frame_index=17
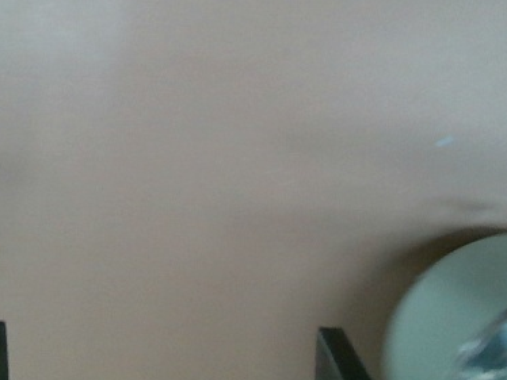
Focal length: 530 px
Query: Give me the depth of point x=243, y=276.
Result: Roughly 55.0 centimetres.
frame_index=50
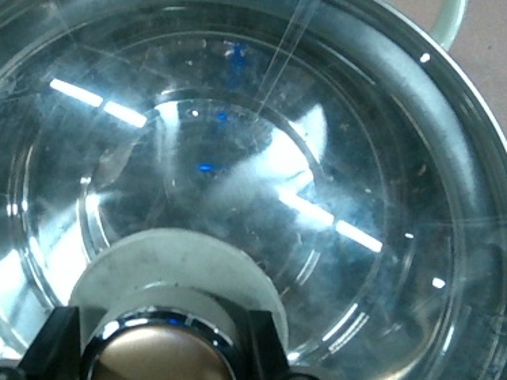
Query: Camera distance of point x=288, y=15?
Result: Roughly 18.2 centimetres.
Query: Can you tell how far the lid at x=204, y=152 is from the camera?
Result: Roughly 25.6 centimetres.
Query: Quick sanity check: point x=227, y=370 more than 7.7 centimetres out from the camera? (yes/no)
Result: Yes.
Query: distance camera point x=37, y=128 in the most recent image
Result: Roughly 21.3 centimetres.
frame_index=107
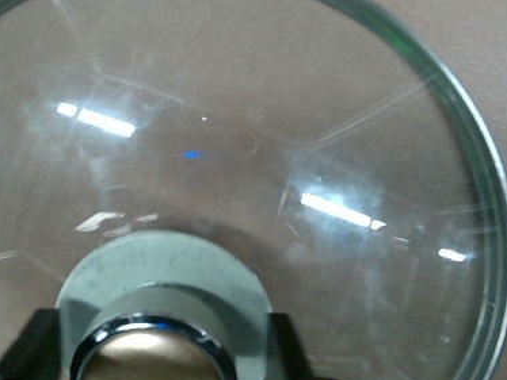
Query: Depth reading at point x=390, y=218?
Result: Roughly 19.4 centimetres.
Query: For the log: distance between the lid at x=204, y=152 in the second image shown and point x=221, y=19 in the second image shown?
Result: Roughly 8.1 centimetres.
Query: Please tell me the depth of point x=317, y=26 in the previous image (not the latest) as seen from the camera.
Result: Roughly 18.2 centimetres.
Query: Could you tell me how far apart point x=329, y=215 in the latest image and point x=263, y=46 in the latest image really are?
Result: Roughly 6.4 centimetres.
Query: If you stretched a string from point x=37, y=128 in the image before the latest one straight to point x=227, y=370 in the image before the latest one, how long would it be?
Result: Roughly 13.5 centimetres.
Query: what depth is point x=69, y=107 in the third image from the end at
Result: Roughly 49.7 centimetres.
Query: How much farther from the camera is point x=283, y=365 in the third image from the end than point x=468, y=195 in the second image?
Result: 38.2 centimetres.
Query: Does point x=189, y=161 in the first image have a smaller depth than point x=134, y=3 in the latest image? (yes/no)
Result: No.
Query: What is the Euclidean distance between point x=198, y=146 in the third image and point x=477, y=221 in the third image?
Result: Roughly 10.2 centimetres.
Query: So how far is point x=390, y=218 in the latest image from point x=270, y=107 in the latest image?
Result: Roughly 5.9 centimetres.
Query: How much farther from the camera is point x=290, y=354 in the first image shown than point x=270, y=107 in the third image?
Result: 39.3 centimetres.
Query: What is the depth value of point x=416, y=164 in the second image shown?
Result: Roughly 20.8 centimetres.
